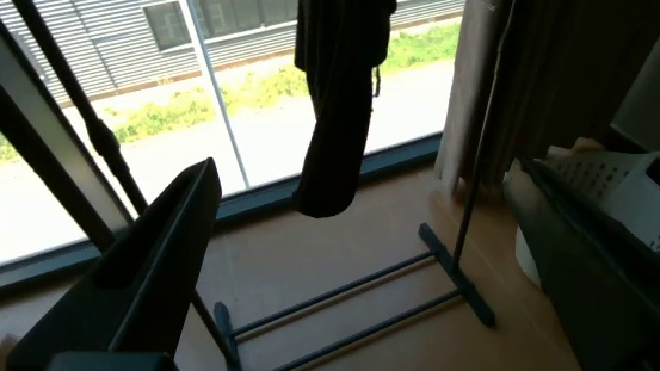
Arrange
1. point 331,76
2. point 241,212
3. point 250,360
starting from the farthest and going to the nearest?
point 241,212, point 250,360, point 331,76

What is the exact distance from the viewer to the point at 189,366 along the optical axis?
1.142m

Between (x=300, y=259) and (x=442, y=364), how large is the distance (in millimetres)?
555

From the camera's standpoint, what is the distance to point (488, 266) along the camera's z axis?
1303 mm

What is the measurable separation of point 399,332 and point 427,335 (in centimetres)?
8.5

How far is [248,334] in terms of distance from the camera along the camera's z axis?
3.925 feet

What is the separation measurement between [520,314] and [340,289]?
0.563 m

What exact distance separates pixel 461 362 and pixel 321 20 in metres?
1.029

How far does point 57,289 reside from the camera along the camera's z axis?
4.559 feet

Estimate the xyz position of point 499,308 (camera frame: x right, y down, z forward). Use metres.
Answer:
(0.529, 0.384, 1.206)

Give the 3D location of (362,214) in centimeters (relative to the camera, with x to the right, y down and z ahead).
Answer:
(12.1, 10.7, 147.5)

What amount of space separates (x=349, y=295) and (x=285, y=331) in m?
0.227

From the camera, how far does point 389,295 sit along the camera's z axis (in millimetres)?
1255

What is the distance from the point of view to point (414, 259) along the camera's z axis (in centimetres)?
131.9

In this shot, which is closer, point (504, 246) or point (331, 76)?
point (331, 76)

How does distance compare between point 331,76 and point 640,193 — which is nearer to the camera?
point 331,76

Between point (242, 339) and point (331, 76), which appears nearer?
point (331, 76)

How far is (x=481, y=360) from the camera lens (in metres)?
1.104

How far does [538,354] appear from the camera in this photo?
1.106 m

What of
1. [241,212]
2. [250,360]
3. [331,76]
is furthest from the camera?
[241,212]

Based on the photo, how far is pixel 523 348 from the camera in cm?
112.1

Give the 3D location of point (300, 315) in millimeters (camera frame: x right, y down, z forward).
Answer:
(-94, 407, 1226)

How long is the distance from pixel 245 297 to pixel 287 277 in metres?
0.149
